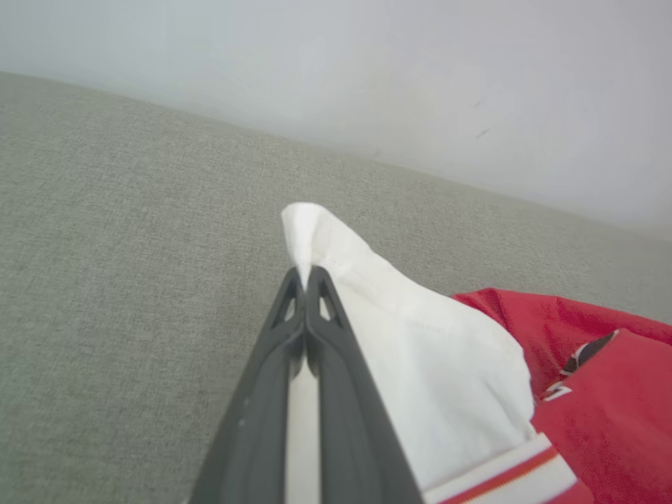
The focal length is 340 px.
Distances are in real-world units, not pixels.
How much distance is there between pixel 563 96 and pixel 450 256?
0.30 metres

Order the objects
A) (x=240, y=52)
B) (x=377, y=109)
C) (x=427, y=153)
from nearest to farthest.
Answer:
(x=240, y=52)
(x=377, y=109)
(x=427, y=153)

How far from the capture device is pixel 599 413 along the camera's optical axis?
0.13 metres

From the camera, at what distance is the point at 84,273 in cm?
14.8

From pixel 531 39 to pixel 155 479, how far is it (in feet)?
1.51

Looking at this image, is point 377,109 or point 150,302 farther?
point 377,109

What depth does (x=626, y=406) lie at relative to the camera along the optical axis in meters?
0.14

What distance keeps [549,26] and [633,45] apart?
0.333 feet

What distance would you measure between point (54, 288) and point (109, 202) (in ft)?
0.19

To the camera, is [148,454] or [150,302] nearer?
[148,454]

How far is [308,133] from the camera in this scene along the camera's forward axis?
40.2 cm

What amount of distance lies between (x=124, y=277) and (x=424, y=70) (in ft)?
1.15

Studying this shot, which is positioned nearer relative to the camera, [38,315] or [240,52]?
[38,315]

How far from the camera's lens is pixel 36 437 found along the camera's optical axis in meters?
0.11

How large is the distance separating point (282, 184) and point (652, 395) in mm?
219

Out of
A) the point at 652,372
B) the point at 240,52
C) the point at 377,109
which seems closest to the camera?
the point at 652,372

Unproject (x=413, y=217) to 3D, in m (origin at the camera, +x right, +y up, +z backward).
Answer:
(0.057, 0.026, -0.259)

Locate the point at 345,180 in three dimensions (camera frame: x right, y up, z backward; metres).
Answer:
(0.007, 0.056, -0.265)

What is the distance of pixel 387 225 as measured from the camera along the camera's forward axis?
0.793ft

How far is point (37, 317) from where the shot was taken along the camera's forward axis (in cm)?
13.0

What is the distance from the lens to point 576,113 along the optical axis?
0.42 m

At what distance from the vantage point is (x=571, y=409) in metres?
0.14

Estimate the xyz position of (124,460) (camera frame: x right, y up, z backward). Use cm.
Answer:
(-7.9, -7.9, -11.3)
